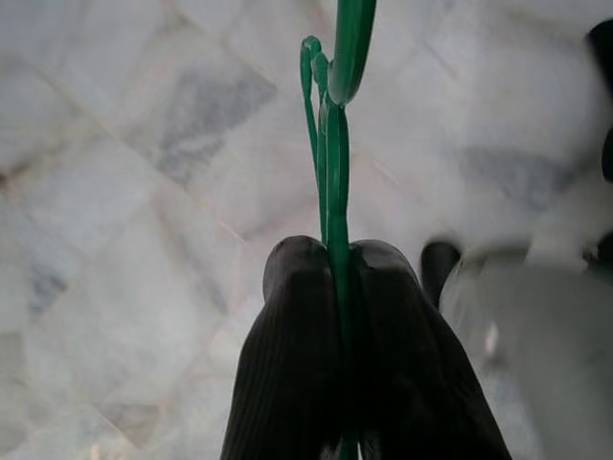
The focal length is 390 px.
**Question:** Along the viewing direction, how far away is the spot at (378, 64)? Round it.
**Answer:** 61 centimetres

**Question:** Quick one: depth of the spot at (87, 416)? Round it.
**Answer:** 72 centimetres

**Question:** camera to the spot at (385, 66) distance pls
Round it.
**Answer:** 61 centimetres

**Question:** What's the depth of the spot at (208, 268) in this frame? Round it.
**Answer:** 67 centimetres

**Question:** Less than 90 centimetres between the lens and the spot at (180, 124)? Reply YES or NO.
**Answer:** YES

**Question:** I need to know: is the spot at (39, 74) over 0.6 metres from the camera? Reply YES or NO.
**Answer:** YES

